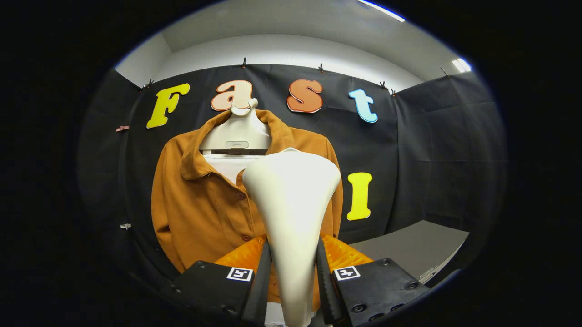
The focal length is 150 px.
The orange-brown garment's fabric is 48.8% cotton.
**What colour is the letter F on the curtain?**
The letter F is yellow.

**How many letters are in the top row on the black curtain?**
Four letters

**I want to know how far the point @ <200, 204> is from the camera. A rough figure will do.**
about 0.23m

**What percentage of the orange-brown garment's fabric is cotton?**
48.8%

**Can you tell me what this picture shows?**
A gripper holds a smooth white object in front of an orange-brown garment on a white form, with colourful letters on a black curtain behind it.

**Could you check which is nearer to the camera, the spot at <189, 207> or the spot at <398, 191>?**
the spot at <189, 207>

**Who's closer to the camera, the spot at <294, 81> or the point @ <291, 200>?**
the point @ <291, 200>

